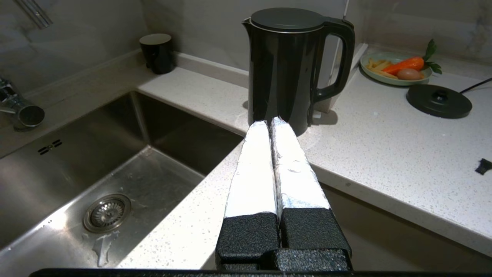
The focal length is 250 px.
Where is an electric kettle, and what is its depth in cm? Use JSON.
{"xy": [284, 65], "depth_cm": 43.3}
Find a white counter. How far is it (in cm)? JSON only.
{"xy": [384, 146], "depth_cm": 51.7}
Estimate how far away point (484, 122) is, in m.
0.572
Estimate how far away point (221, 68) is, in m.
0.710
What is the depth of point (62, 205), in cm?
65.6
